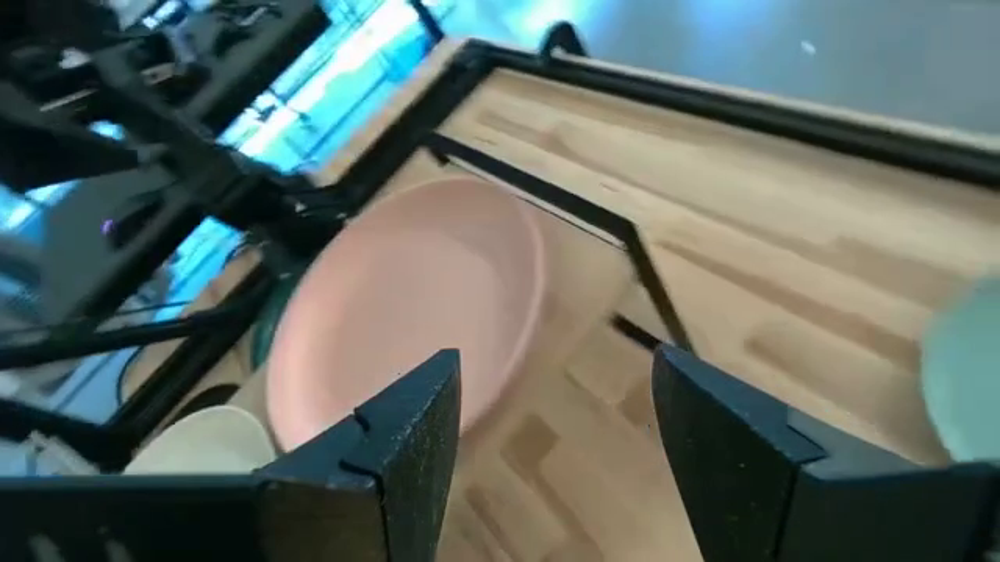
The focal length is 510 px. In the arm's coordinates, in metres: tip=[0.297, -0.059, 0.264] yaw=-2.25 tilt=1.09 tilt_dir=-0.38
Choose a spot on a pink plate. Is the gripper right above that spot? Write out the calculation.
Pink plate: at (410, 319)
Where the gripper would land: (756, 559)
Error right in the picture: about -0.153 m
Error up in the picture: about 0.128 m
Picture right, in the arm's axes = (cos(yaw), sin(yaw)) = (cos(-2.25), sin(-2.25)) = (-0.628, -0.778)
Picture up, in the arm's axes = (-sin(yaw), cos(yaw)) = (0.778, -0.628)
Move = error right * picture right + error up * picture up = -0.153 * (-0.628, -0.778) + 0.128 * (0.778, -0.628) = (0.196, 0.039) m
Target = tip + move = (0.297, -0.059) + (0.196, 0.039) = (0.493, -0.020) m
Distance to move = sqrt(0.196^2 + 0.039^2) = 0.200 m
Lined up (within 0.02 m)? 0.200 >= 0.02, so no
